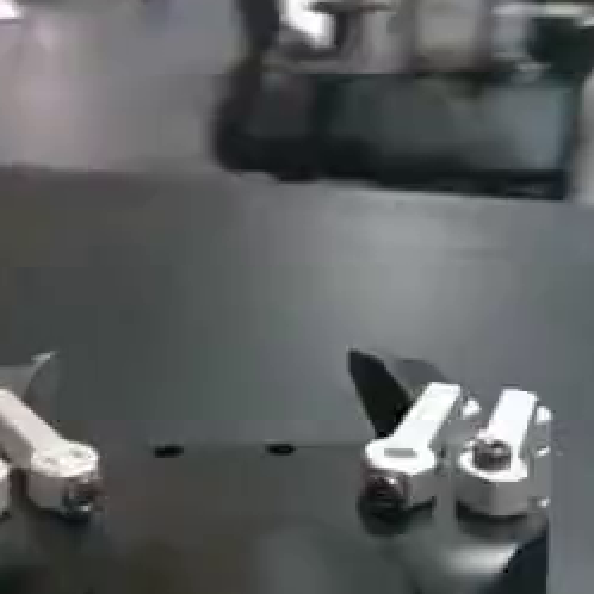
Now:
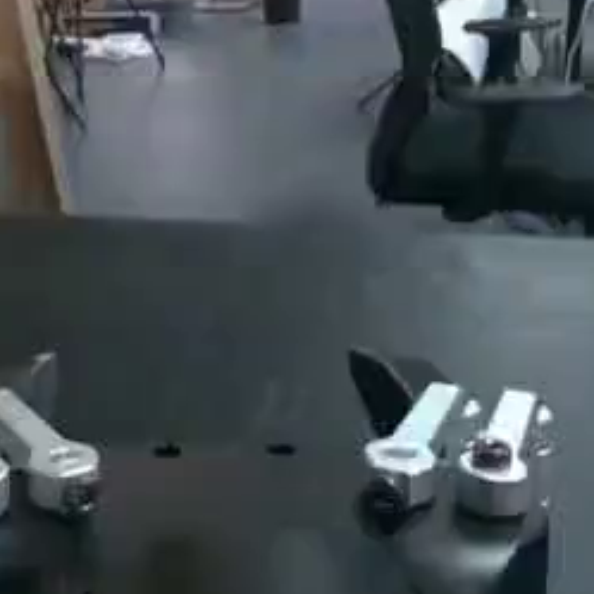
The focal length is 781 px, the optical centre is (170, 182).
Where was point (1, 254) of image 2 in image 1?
out of view
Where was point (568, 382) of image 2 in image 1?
[296, 301]
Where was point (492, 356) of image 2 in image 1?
[239, 280]
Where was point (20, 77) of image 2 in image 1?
out of view
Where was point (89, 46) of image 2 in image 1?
out of view
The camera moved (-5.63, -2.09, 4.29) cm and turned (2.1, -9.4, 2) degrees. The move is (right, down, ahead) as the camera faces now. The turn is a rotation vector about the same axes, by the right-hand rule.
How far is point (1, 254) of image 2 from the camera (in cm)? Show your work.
Match in image 1: out of view, so can't triangulate
Depth ≈ 63.2 cm
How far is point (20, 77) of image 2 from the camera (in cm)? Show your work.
Match in image 1: out of view, so can't triangulate
Depth ≈ 130.9 cm
